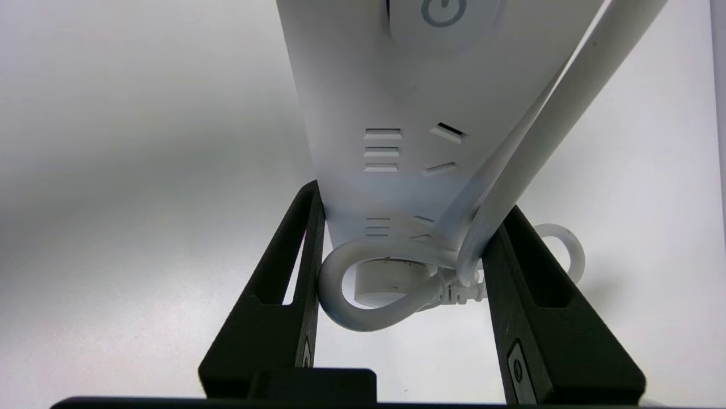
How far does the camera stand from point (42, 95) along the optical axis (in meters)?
0.203

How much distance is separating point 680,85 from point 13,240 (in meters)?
0.479

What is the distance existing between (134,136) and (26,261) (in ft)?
0.311

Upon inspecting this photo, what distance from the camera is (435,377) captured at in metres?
0.280

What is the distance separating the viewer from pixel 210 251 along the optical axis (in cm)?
23.2

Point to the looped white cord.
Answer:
(363, 318)

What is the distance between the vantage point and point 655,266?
314 millimetres

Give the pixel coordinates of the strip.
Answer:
[396,114]

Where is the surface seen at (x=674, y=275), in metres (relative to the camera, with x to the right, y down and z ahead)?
(0.271, 0.060, 0.320)

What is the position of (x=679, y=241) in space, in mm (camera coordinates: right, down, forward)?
(273, 30, 317)

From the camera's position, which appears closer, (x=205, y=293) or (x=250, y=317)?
(x=250, y=317)

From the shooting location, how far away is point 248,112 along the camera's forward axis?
22.6 centimetres

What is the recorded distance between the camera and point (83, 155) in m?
0.210

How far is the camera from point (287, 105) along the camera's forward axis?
0.757 feet

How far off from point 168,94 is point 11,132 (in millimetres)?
85

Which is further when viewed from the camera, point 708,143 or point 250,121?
point 708,143

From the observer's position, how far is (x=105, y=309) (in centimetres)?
22.3

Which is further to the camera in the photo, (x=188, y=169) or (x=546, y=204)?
(x=546, y=204)

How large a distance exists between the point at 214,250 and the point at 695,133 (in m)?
0.384
